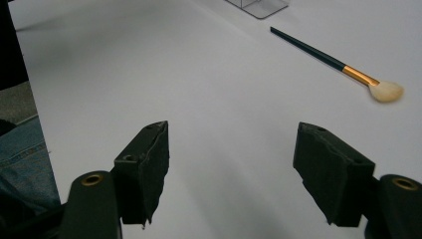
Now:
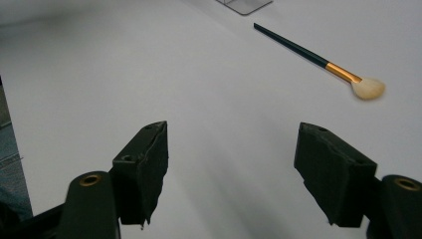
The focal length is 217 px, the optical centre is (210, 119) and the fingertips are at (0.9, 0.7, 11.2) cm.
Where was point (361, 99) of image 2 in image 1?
[379, 101]
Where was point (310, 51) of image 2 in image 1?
[327, 53]
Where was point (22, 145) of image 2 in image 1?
[49, 140]
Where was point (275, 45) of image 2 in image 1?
[291, 48]
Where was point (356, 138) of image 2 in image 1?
[374, 140]
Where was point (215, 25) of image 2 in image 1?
[232, 28]
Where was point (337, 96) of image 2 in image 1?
[354, 98]
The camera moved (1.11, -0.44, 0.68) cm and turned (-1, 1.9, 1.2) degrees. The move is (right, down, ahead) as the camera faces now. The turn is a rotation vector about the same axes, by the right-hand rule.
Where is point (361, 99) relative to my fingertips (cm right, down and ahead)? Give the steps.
In image 1: (379, 101)
Lens distortion: small
Without the rotation = (379, 101) rotated by (1, -1.9, -1.2) degrees = (368, 94)
Disparity in x = 368 − 361 = 7 px, too small to triangulate
Estimated depth ≈ 20.2 cm
Right of the camera = (x − centre x) × depth ÷ focal length = (361 − 210) × 20.2 ÷ 217 = 14.1 cm
Down from the camera = (y − centre y) × depth ÷ focal length = (99 − 119) × 20.2 ÷ 217 = -1.9 cm
Offset = (right, down, depth) − fingertips = (14.1, -1.9, 20.2) − (0.9, 0.7, 11.2) = (13.2, -2.6, 9.0) cm
Between the fingers? no
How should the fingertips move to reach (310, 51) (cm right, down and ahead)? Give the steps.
In image 1: (327, 53)
Lens distortion: small
Without the rotation = (327, 53) rotated by (1, -1.9, -1.2) degrees = (317, 48)
Disparity in x = 317 − 310 = 7 px, too small to triangulate
Estimated depth ≈ 24.4 cm
Right of the camera = (x − centre x) × depth ÷ focal length = (310 − 210) × 24.4 ÷ 217 = 11.2 cm
Down from the camera = (y − centre y) × depth ÷ focal length = (51 − 119) × 24.4 ÷ 217 = -7.6 cm
Offset = (right, down, depth) − fingertips = (11.2, -7.6, 24.4) − (0.9, 0.7, 11.2) = (10.3, -8.3, 13.2) cm
Between the fingers? no
